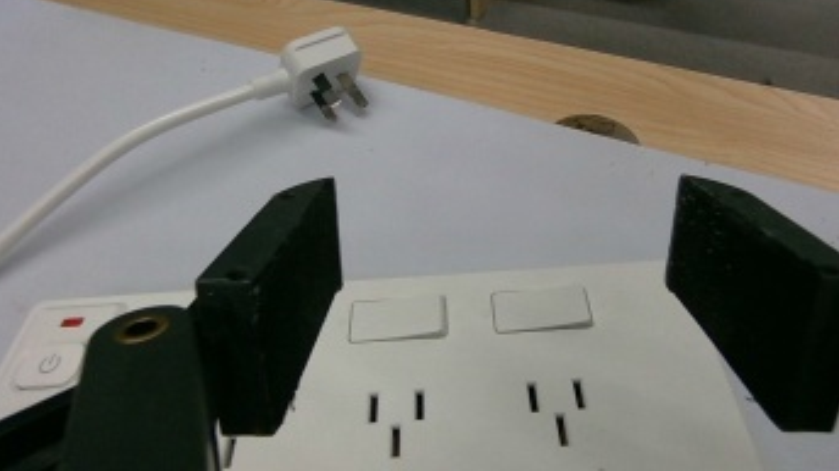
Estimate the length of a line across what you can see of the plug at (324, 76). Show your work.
True size: about 4.1 cm
Opposite edges: (316, 34), (333, 117)
Apparent size = sqrt((333 - 316)^2 + (117 - 34)^2) = 85 px
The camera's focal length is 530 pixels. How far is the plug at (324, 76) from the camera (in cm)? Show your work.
Depth = focal length * true size / apparent size = 530 * 4.1 / 85 = 25.6 cm
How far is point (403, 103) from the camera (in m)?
0.27
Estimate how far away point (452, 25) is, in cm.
36.4
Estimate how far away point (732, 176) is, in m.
0.23
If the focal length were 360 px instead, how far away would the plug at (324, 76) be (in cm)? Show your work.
Depth = focal length * true size / apparent size = 360 * 4.1 / 85 = 17.4 cm
